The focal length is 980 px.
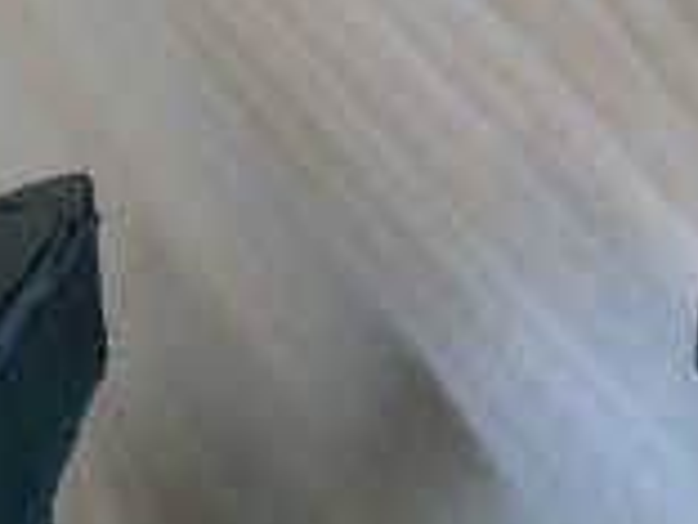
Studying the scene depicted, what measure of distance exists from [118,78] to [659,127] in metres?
0.08

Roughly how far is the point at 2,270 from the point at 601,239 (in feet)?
0.31

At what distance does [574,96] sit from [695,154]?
0.069 feet

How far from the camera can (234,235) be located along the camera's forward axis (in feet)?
0.43

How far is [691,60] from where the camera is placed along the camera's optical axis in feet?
0.52

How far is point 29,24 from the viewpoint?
0.13 meters

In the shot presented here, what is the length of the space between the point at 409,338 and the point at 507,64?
47mm

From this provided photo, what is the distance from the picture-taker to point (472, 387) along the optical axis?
134mm

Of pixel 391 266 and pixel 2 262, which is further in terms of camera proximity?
pixel 391 266

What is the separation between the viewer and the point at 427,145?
14.3cm

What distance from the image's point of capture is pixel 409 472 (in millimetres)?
129

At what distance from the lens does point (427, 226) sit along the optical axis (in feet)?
0.46

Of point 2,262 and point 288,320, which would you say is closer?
point 2,262

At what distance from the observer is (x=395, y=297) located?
0.14m

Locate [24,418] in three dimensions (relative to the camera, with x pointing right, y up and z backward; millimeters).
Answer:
(-24, -12, -74)

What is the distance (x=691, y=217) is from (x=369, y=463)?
63mm

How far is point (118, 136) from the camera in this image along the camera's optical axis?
5.21 inches

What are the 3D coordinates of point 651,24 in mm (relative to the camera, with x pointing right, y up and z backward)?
(50, 39, -158)

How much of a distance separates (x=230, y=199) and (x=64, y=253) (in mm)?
52

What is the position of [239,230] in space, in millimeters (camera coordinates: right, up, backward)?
(-15, 4, -133)
